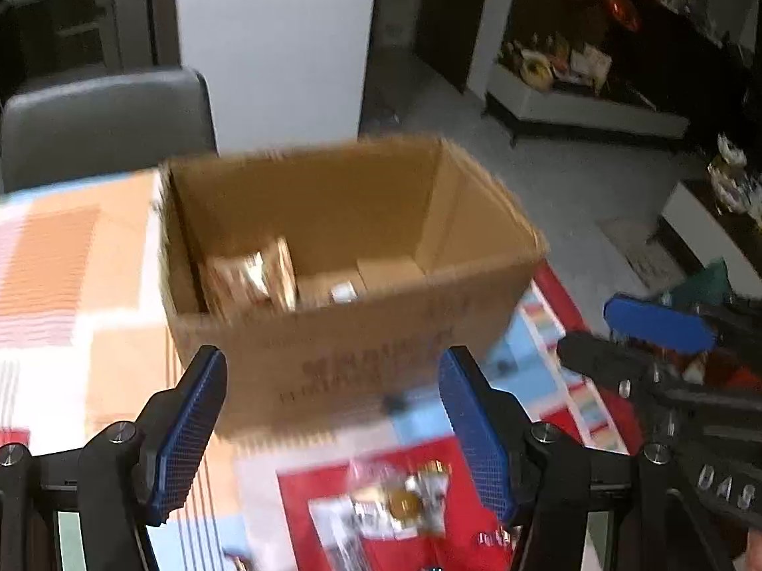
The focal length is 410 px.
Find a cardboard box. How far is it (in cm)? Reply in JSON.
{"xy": [438, 250], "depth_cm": 38.0}
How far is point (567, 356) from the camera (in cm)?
14.1
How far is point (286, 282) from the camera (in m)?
0.349
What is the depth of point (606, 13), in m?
1.719
